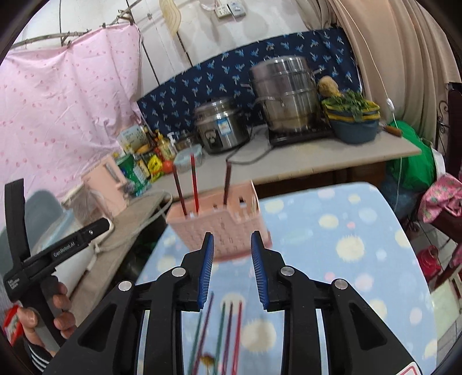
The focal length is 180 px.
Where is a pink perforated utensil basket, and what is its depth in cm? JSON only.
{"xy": [231, 224], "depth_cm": 33.4}
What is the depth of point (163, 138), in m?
1.02
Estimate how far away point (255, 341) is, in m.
0.22
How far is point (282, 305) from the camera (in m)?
0.06
